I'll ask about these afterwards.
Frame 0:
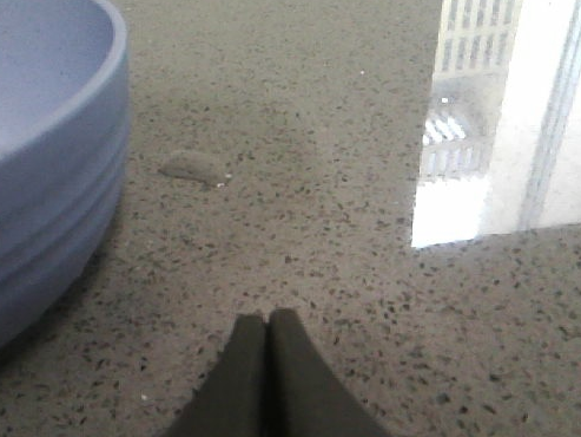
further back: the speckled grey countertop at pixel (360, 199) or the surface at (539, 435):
The speckled grey countertop at pixel (360, 199).
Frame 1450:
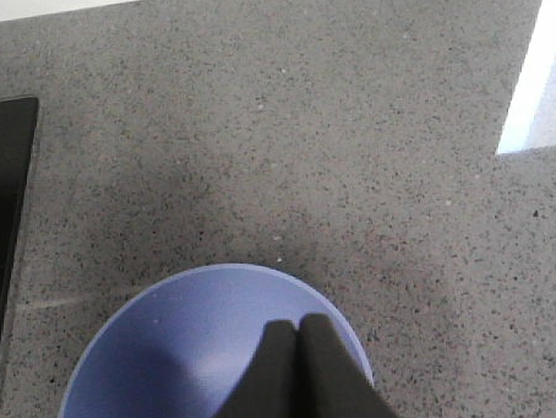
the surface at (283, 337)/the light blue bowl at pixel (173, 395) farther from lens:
The light blue bowl at pixel (173, 395).
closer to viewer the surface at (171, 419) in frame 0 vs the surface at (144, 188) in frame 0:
The surface at (171, 419) in frame 0.
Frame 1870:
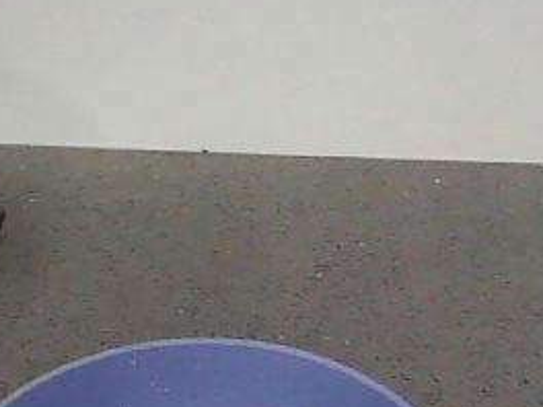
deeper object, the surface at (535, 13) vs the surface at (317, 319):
The surface at (535, 13).
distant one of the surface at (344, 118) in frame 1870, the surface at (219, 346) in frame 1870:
The surface at (344, 118) in frame 1870.
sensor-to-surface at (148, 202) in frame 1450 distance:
43.2 cm.
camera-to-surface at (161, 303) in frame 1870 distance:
49.0 cm.
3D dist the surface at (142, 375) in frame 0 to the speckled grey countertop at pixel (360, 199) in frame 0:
9.8 cm.
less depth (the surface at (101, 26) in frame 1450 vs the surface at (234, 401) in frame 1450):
The surface at (234, 401) in frame 1450.
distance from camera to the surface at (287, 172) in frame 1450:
43.0 cm.
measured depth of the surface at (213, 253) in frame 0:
18.8 cm.
